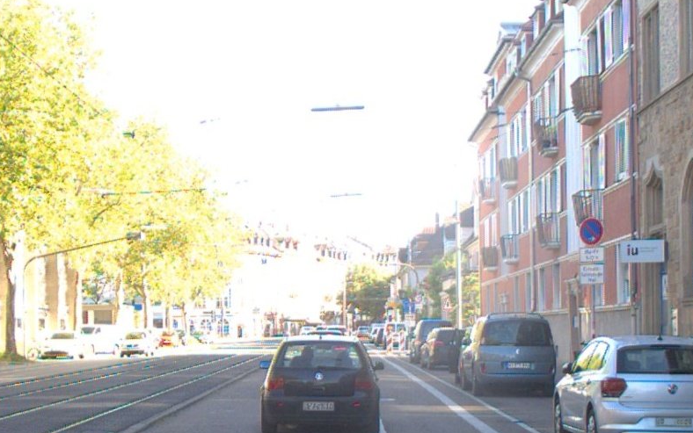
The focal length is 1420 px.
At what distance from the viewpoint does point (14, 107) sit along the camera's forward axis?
2004 inches

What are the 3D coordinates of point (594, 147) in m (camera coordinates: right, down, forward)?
(7.37, -1.92, 42.82)

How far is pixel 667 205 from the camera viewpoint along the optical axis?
110 ft

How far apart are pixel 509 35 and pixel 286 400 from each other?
149 ft

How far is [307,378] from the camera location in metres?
19.3

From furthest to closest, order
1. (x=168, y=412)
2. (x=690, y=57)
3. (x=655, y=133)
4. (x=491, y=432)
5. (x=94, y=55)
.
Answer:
(x=94, y=55) → (x=655, y=133) → (x=690, y=57) → (x=168, y=412) → (x=491, y=432)

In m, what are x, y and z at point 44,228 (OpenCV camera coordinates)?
(-15.05, 0.59, 70.21)

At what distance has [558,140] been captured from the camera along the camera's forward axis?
49239mm

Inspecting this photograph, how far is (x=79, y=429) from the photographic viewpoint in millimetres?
19558

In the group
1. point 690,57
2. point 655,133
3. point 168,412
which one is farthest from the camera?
point 655,133

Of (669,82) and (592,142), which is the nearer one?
(669,82)

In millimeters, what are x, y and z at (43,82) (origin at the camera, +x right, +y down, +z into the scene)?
(-11185, -4734, 52376)

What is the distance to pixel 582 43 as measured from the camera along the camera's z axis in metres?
43.6

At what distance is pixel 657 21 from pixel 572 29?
38.0ft

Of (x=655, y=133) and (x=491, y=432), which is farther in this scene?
(x=655, y=133)

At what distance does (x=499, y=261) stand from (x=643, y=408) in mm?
49804

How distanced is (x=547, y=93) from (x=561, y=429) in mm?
32375

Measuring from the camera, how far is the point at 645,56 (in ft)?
118

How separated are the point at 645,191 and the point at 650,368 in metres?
19.3

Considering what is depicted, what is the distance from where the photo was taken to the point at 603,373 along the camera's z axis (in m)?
17.2

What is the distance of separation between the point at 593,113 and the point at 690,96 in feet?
33.9

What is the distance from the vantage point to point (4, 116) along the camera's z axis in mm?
51918
